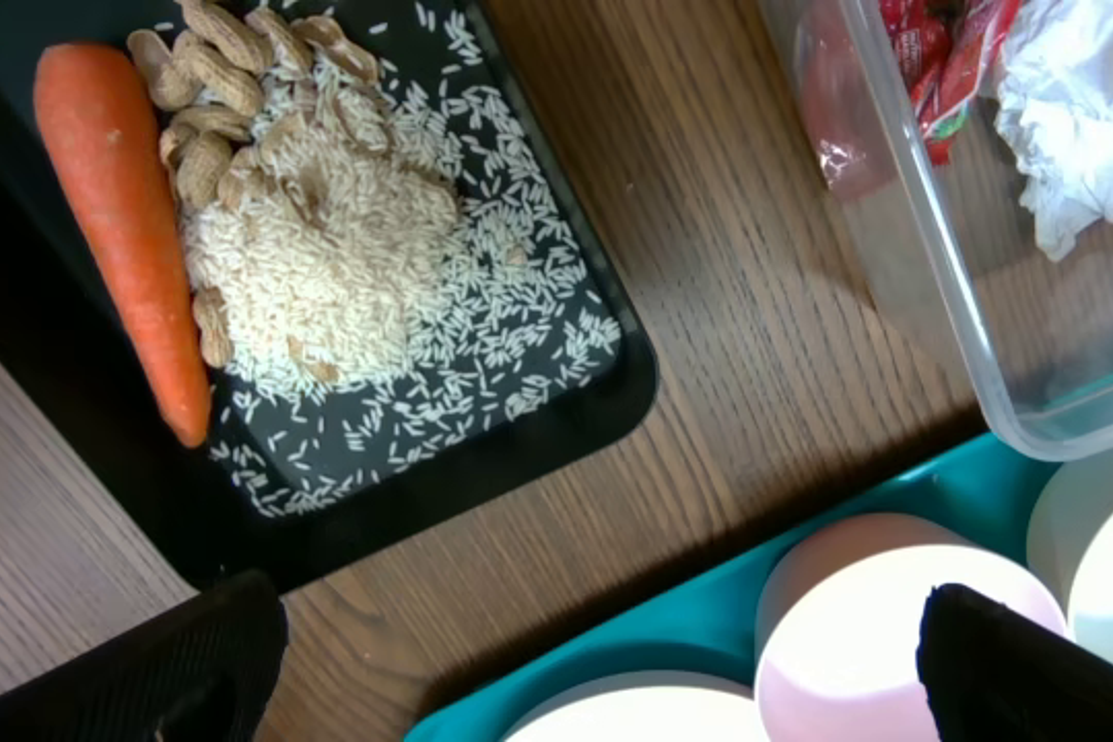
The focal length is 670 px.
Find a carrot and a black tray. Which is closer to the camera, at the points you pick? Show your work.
Carrot: at (91, 95), depth ≈ 19.6 cm
Black tray: at (21, 287), depth ≈ 22.4 cm
Depths: 19.6 < 22.4
Closer to the camera: carrot
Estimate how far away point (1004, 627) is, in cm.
7.8
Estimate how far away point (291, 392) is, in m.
0.255
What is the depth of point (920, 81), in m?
0.209
